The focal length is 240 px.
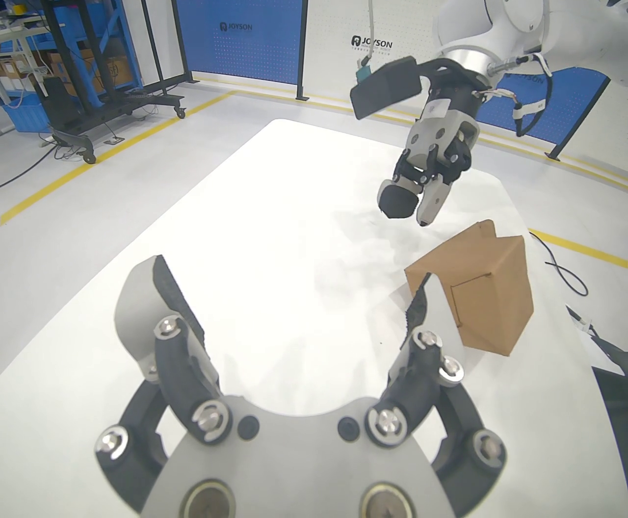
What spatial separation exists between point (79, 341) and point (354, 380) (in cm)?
26.3

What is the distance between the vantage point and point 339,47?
7.674 feet

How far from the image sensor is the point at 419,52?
7.131 ft

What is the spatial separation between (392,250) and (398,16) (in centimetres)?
294.2

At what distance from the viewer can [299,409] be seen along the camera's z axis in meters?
0.196

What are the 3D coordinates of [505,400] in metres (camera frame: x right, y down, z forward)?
(0.203, 0.136, 0.217)

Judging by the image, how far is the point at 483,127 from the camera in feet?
8.258

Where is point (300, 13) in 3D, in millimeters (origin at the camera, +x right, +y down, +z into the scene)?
(10, -2521, 2210)

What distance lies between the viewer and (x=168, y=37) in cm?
252.8

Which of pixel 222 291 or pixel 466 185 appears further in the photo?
pixel 466 185

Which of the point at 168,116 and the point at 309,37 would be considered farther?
the point at 309,37

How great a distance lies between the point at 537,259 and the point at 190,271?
0.538 meters

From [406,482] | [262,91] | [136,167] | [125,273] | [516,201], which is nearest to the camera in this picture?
[406,482]

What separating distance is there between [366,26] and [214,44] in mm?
1765

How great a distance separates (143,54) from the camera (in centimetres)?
228.2

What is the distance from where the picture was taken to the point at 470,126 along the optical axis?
0.232 m

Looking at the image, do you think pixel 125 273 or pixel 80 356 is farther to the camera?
pixel 125 273

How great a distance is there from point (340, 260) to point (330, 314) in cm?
8.4

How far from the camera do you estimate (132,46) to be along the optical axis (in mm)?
2106

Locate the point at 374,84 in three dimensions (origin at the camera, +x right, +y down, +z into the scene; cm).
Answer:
(6.7, -16.1, 20.4)

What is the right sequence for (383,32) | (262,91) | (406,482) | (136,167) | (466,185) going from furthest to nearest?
(262,91), (383,32), (136,167), (466,185), (406,482)

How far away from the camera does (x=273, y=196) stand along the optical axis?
39.3cm

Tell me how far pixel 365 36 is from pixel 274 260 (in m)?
3.033
